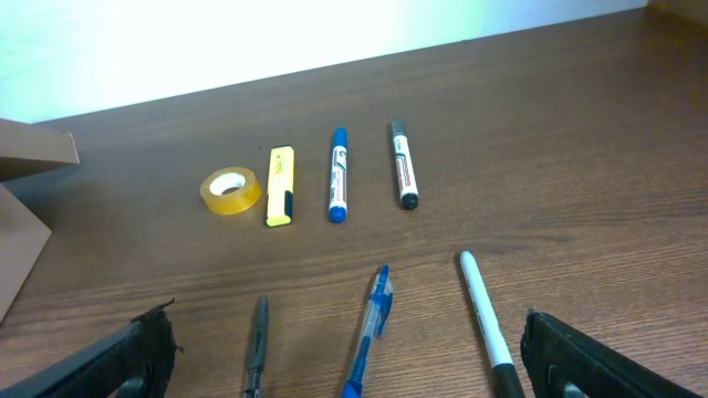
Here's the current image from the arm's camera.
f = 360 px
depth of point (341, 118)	457 millimeters
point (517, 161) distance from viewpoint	349 millimeters
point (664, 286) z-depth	237 millimeters
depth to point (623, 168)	322 millimeters
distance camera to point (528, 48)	534 millimeters
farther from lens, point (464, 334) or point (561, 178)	point (561, 178)
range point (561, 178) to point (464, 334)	183 millimeters
